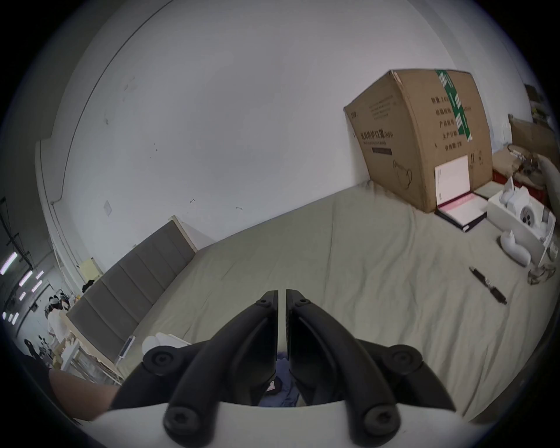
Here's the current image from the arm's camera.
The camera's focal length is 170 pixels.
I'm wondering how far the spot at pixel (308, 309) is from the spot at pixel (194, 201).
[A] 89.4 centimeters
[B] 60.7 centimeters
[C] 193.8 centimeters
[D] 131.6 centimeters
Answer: [D] 131.6 centimeters
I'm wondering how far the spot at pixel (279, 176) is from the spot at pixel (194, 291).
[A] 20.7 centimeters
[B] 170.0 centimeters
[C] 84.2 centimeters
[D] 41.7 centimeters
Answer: [C] 84.2 centimeters
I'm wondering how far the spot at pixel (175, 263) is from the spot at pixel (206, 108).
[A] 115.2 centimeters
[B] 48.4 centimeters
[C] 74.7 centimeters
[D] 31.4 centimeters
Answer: [A] 115.2 centimeters
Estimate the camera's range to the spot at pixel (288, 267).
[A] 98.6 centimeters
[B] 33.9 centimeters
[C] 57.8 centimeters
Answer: [C] 57.8 centimeters
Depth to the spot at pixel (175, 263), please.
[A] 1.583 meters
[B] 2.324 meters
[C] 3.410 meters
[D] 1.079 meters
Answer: [D] 1.079 meters
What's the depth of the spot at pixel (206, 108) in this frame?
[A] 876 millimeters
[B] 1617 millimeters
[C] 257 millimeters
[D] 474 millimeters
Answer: [A] 876 millimeters
